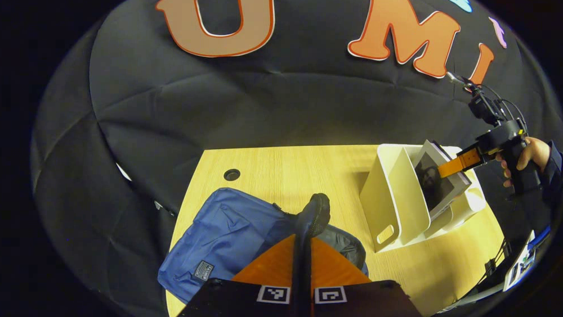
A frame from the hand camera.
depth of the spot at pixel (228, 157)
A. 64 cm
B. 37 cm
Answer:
A
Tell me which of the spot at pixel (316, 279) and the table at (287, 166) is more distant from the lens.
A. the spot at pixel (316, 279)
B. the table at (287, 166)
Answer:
B
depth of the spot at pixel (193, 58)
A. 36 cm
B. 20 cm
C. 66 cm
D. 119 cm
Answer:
A
